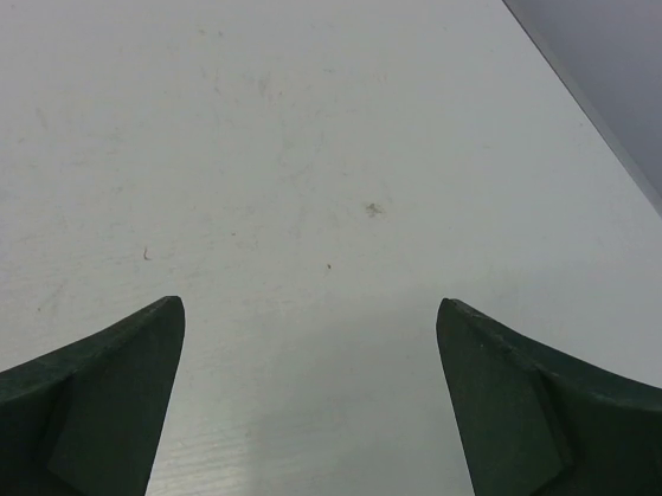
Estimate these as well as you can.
Which is closer to where the photo was taken from, the spot at (332, 274) or the spot at (171, 379)?
Answer: the spot at (171, 379)
How far away from the viewer does the spot at (137, 102) sit? Roughly is fine.
Answer: approx. 345 millimeters
Now determine: the spot at (244, 102) or the spot at (529, 386), which is farther from the camera?
Answer: the spot at (244, 102)
Depth check: which is nearer the camera, the spot at (336, 149) or the spot at (561, 465)?
Answer: the spot at (561, 465)
Let me check the distance from the spot at (332, 274) to the spot at (171, 379). Roughly is fine.
Answer: approx. 149 millimeters
what's the real distance the spot at (561, 465) to the spot at (137, 102)
Roughly is fine.
Answer: approx. 356 millimeters
Give an estimate of the distance between the spot at (244, 102) and the spot at (336, 149). Roughly is fine.
Answer: approx. 83 millimeters
